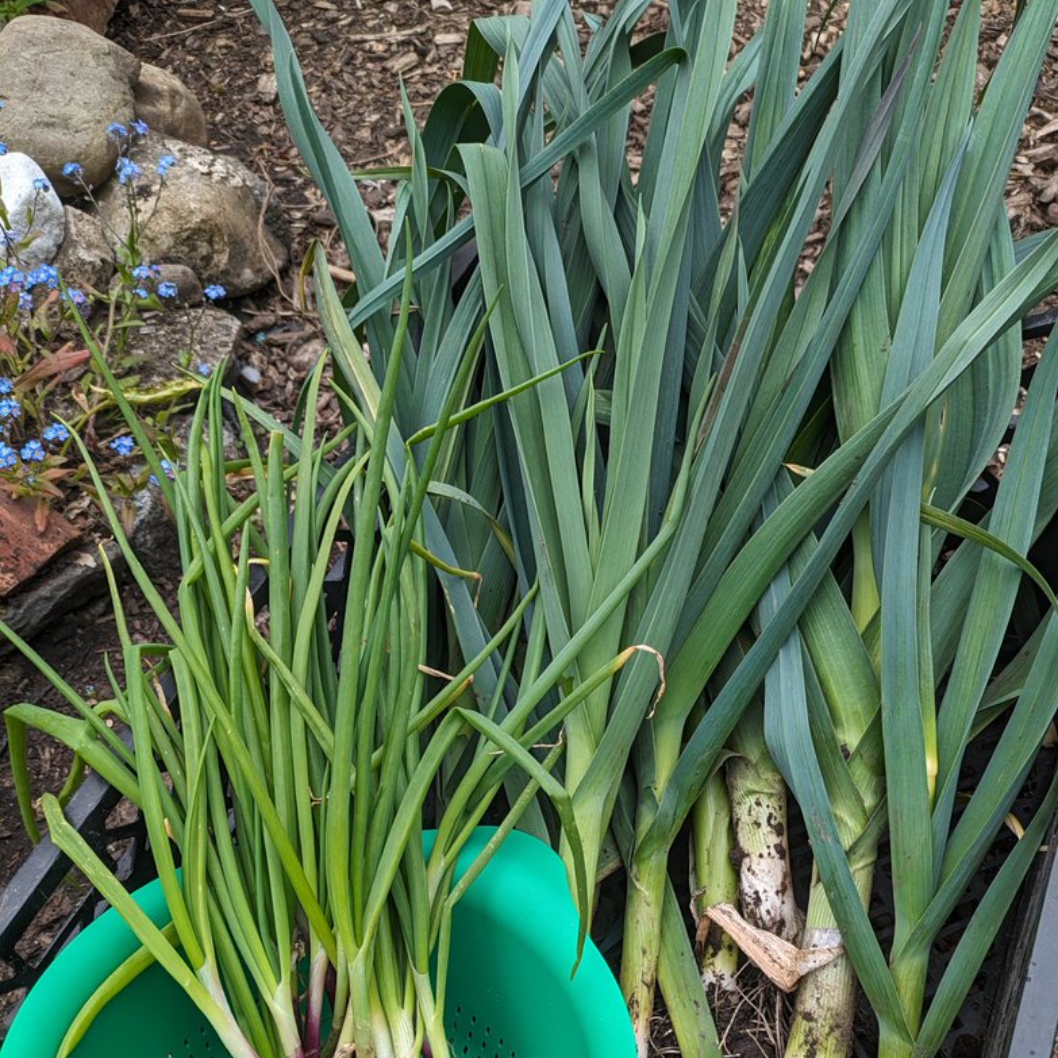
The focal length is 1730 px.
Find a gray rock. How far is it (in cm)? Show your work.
Pixel: (202, 215)
Endpoints: (131, 157), (283, 266)
Apparent size = √((283 − 131)² + (266 − 157)²) = 187 px
Actual size ≈ 17.0 cm
Depth = focal length × actual size ÷ apparent size = 1730 × 17.0 ÷ 187 = 157.3 cm
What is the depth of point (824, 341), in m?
1.031
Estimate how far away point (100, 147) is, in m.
1.544
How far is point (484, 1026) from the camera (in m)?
1.019
